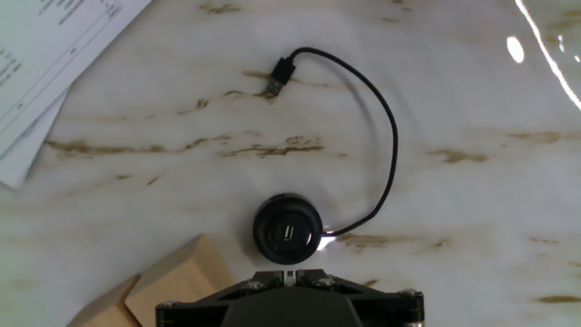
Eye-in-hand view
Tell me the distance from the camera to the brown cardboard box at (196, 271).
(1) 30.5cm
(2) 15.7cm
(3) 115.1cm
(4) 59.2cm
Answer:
1
